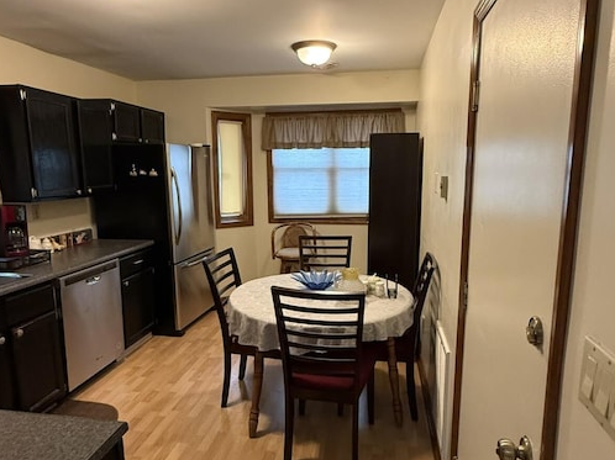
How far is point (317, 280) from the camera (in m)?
2.748
